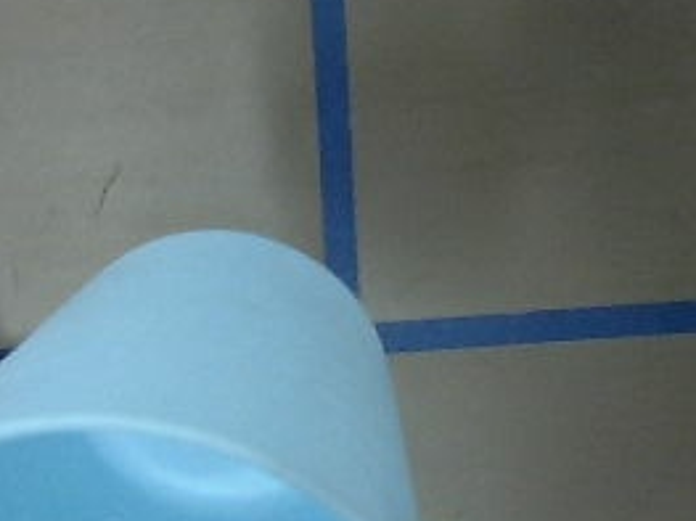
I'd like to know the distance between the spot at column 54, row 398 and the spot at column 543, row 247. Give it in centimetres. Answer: About 28 centimetres
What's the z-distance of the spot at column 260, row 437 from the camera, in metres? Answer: About 0.13 metres
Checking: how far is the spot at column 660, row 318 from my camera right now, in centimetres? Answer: About 39 centimetres
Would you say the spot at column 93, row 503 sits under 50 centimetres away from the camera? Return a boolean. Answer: True
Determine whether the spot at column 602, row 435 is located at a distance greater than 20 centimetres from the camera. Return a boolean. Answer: True
